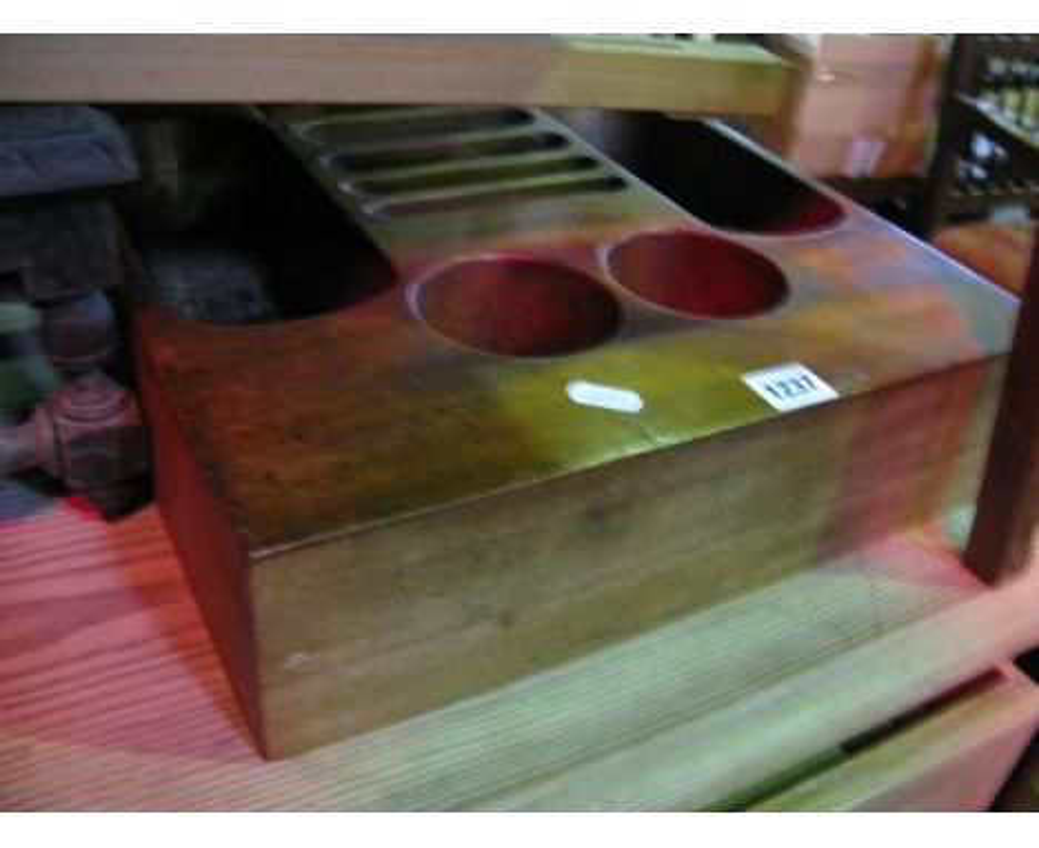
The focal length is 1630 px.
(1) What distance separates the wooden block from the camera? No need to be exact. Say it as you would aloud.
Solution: sixty-two centimetres
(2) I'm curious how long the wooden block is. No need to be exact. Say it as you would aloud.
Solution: thirty-four centimetres
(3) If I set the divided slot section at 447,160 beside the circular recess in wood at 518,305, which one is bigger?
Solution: the divided slot section
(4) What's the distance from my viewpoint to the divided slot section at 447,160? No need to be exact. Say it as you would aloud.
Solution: eighty centimetres
